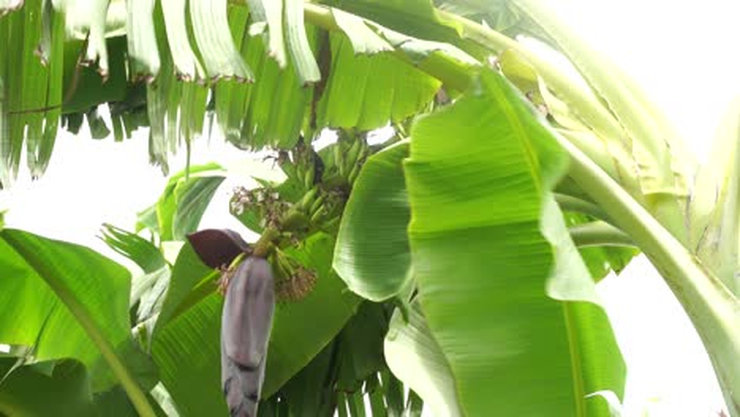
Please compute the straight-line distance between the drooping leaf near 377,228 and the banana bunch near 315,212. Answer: That's roughly 0.36 metres.
